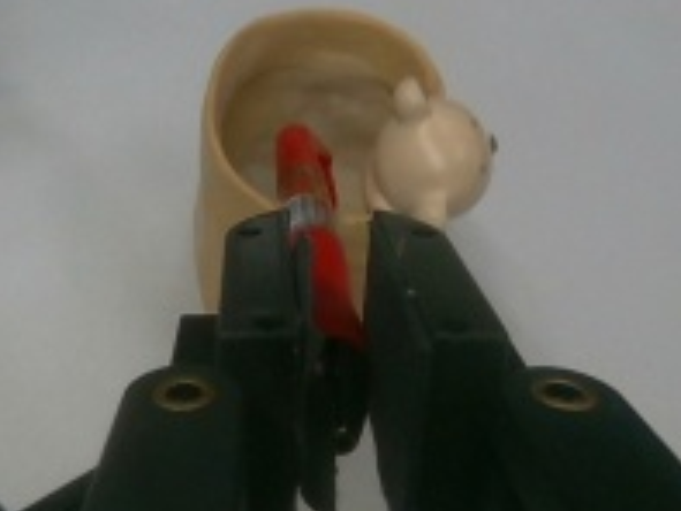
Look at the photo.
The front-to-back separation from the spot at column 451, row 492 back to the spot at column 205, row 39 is 0.233 m.
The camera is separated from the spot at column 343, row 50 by 0.222 m.
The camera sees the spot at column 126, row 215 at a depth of 0.261 m.
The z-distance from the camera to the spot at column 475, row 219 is 0.285 m.
